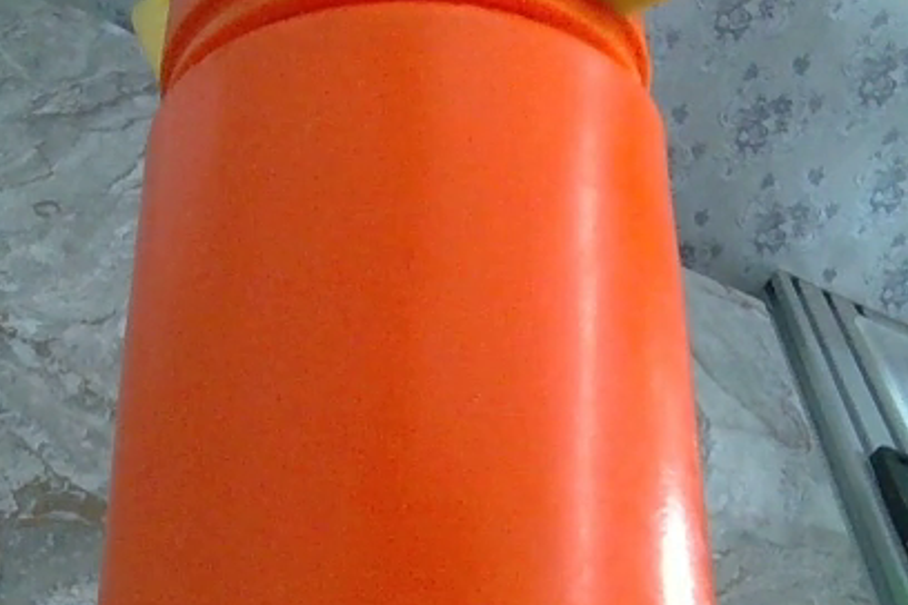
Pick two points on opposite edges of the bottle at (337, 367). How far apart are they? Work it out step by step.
True size ≈ 4.6 cm
Edge pixels: (125, 367), (688, 367)
Size in pixels = 688 − 125 = 563 px
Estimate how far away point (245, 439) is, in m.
0.06
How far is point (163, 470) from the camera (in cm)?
6.3
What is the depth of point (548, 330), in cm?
6.3
